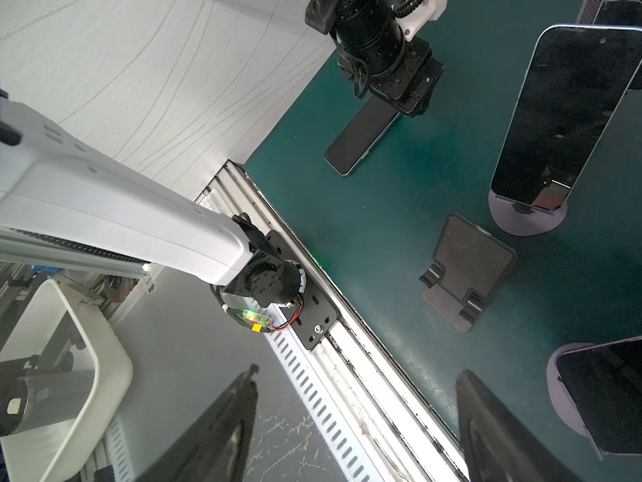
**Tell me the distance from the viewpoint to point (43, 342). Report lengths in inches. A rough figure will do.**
Estimated at 28in.

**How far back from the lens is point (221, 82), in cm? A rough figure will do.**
About 52cm.

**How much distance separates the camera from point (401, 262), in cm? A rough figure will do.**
Looks like 37cm.

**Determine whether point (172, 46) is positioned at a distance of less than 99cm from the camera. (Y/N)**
Y

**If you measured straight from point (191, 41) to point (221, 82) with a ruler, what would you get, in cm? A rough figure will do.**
7cm or so.

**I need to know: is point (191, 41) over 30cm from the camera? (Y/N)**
Y

